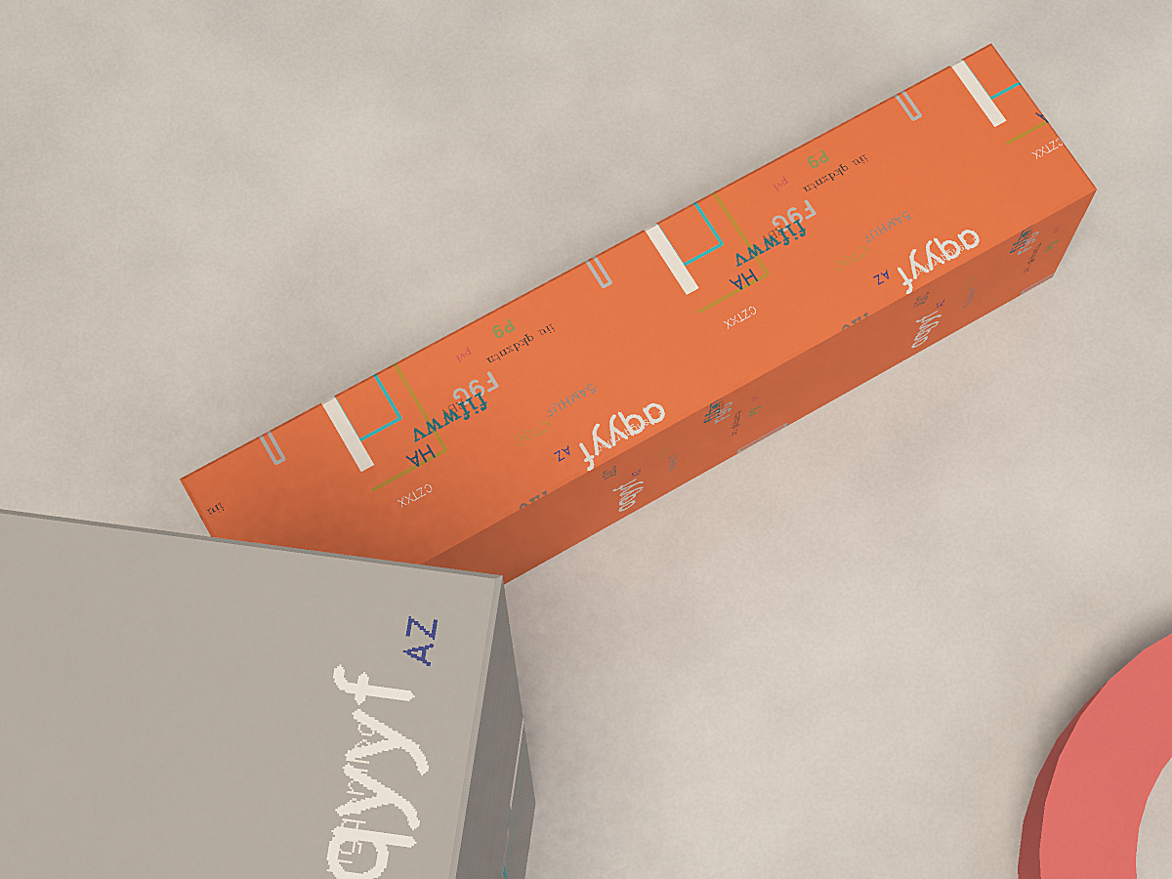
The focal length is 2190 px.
**camera to the box at [674, 341] distance pls
Answer in centimetres.**
roughly 45 cm

**Given 70 cm, is the spot at [1057, 254] nearer the camera than that?**
yes

**I'd like to know the distance between the spot at [917, 216] and the box at [674, 341]. Answer in centimetres.**
roughly 6 cm

**How far is the spot at [1043, 466] from where the picture was taken? Answer in centimetres.**
roughly 49 cm

**Please estimate how far the spot at [840, 348] lies from the spot at [1043, 466]. Answer in centimetres.**
roughly 6 cm

**Please report the distance between the lens and the spot at [917, 216]. Answer in centimetres.**
roughly 46 cm

**Could you estimate how far the spot at [726, 837] is from the camera? Answer in centimetres.**
roughly 47 cm

